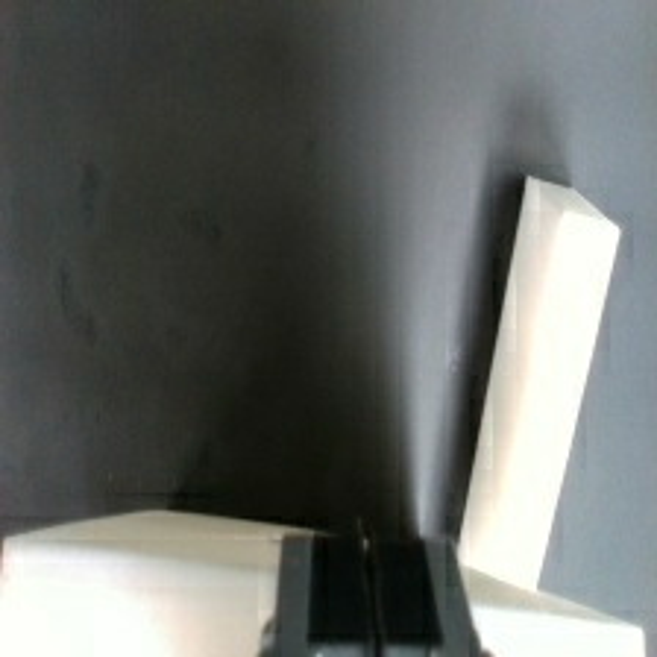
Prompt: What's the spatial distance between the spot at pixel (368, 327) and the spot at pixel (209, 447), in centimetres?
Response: 7.5 centimetres

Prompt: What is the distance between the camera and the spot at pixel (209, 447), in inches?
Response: 7.9 inches

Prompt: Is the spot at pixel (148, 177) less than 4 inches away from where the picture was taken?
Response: no

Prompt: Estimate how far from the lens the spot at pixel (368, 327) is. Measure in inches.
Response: 7.6 inches

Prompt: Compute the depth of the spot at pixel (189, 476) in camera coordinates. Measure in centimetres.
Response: 20.4 centimetres

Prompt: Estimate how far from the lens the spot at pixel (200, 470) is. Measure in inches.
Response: 8.0 inches

